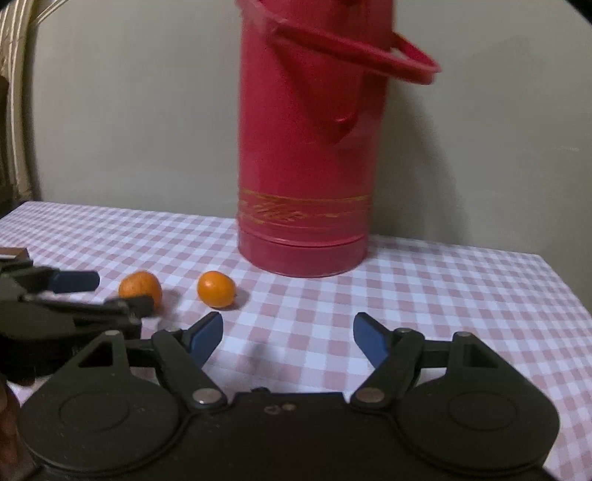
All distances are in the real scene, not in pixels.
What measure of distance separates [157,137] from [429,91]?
0.424 metres

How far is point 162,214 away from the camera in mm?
398

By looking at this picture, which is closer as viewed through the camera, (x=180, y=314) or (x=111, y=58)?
(x=180, y=314)

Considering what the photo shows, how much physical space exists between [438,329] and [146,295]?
0.236 metres

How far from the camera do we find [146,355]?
0.254ft

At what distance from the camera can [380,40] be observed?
153 millimetres

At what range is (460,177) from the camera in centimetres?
33.7

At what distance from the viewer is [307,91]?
0.643 feet

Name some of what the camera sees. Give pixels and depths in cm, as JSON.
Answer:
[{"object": "larger orange", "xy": [138, 287], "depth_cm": 18.5}, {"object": "smaller orange", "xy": [216, 290], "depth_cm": 20.6}]

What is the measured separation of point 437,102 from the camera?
0.304 meters

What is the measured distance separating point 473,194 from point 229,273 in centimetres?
35.0

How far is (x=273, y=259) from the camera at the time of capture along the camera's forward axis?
0.266 metres

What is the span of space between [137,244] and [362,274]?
0.894 ft

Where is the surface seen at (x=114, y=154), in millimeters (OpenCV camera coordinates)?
(-347, -168, 428)

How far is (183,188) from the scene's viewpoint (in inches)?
16.95

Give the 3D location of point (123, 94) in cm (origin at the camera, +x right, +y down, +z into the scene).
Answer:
(-30.7, -26.8, 37.5)

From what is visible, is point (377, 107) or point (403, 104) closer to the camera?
point (377, 107)

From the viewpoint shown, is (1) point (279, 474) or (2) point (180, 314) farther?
(2) point (180, 314)
